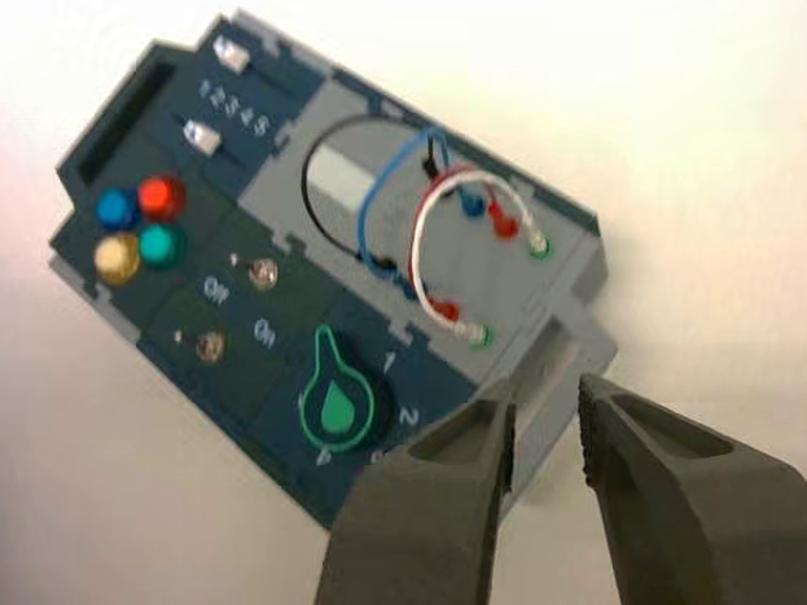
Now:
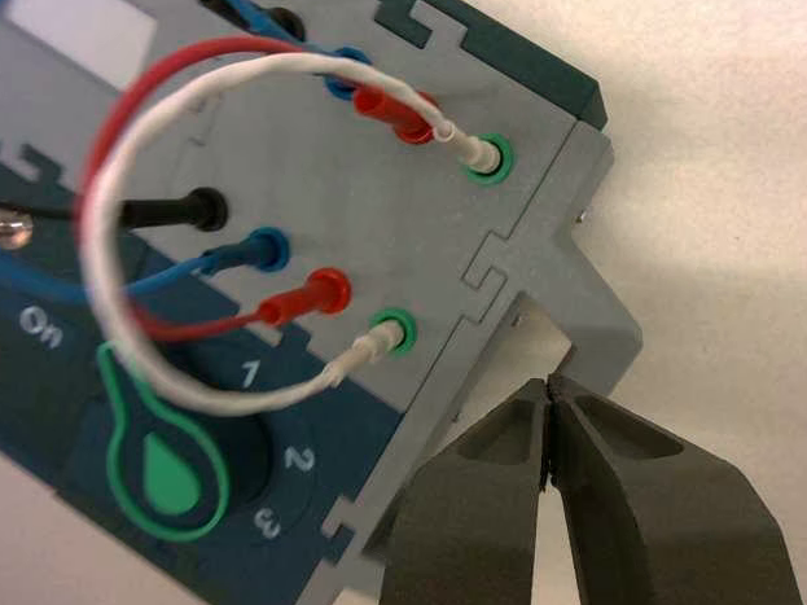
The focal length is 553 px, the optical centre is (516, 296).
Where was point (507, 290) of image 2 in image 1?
[545, 314]
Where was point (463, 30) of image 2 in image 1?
[534, 189]
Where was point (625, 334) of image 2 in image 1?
[609, 346]
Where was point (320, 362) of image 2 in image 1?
[435, 355]
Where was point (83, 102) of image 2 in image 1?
[319, 214]
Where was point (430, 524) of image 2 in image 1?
on the gripper
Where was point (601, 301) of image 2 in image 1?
[596, 326]
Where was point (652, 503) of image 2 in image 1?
on the gripper
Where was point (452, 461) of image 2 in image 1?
on the gripper
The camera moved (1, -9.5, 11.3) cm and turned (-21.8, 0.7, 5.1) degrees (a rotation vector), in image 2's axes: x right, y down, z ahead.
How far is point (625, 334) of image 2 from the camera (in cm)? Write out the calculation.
Match in image 1: (609, 346)
Lens distortion: small
Without the rotation = (609, 346) rotated by (21.8, -0.7, -5.1) degrees = (600, 122)
Shift in y = 122 - 334 = -212 px
Pixels from centre = 122 - 296 = -174 px
Depth = (focal length * move down - pixels from centre * move ahead) / shift = (553 * (-9.5) - (-174) * 11.3) / (-212) = (-5253.5 - (-1966.2)) / (-212) = -3287.3 / (-212) = 15.5 cm
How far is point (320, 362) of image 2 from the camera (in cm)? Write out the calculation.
Match in image 1: (435, 355)
Lens distortion: small
Without the rotation = (435, 355) rotated by (21.8, -0.7, -5.1) degrees = (422, 148)
Shift in y = 148 - 362 = -214 px
Pixels from centre = 148 - 296 = -148 px
Depth = (focal length * move down - pixels from centre * move ahead) / shift = (553 * (-9.5) - (-148) * 11.3) / (-214) = (-5253.5 - (-1672.4)) / (-214) = -3581.1 / (-214) = 16.7 cm
